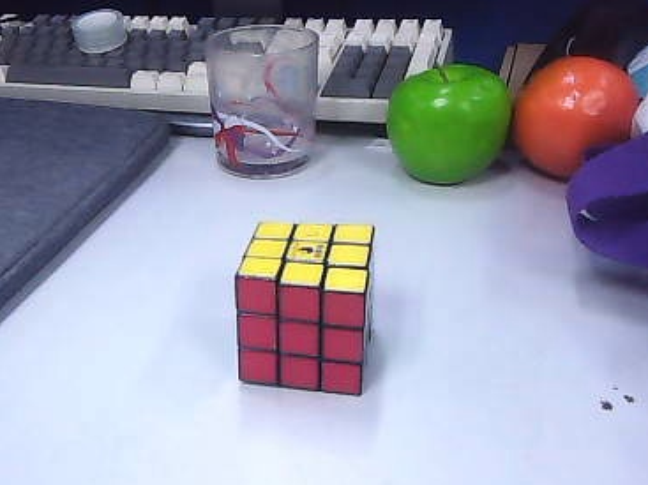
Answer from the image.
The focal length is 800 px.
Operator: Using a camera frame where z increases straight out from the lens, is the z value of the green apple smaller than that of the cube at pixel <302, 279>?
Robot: no
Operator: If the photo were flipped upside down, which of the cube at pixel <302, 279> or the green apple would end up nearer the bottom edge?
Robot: the green apple
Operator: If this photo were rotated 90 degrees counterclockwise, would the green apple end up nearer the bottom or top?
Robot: top
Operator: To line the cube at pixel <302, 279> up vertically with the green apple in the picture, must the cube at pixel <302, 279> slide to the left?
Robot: no
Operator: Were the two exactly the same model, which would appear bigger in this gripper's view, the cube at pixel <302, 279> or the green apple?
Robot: the cube
